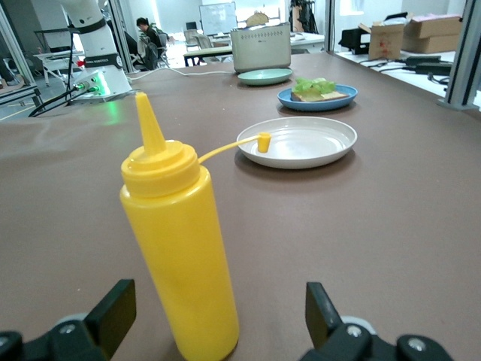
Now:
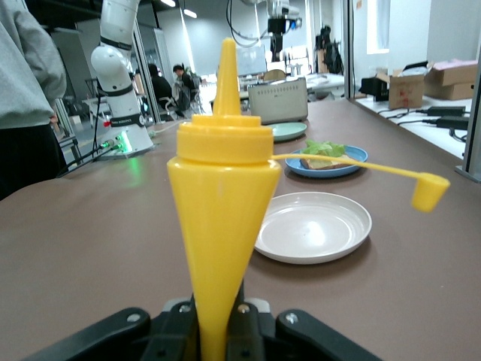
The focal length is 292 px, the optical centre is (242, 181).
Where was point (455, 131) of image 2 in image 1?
[434, 76]
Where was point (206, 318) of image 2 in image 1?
moved
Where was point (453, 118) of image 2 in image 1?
[431, 64]
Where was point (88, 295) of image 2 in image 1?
[97, 206]
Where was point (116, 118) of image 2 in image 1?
[91, 57]
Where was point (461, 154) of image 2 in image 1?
[443, 90]
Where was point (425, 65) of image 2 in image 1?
[404, 16]
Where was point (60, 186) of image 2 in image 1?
[35, 126]
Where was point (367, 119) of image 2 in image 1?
[348, 67]
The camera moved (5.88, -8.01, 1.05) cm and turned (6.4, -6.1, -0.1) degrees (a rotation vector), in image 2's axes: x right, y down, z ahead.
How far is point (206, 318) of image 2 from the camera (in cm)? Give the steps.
Match in image 1: it moved, so can't triangulate
Depth ~ 11.5 cm
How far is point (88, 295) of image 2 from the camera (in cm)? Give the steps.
Match in image 1: (97, 206)
Lens distortion: small
Without the rotation = (97, 206) rotated by (-6.4, 6.1, 0.1) degrees = (132, 237)
Disparity in y = 237 - 295 = -58 px
Pixels from centre = 237 - 181 = 56 px
Depth = (focal length * move down - pixels from centre * move ahead) / disparity = (292 * (-8.01) - 56 * 1.05) / (-58) = (-2338.92 - 58.8) / (-58) = -2397.72 / (-58) = 41.3 cm
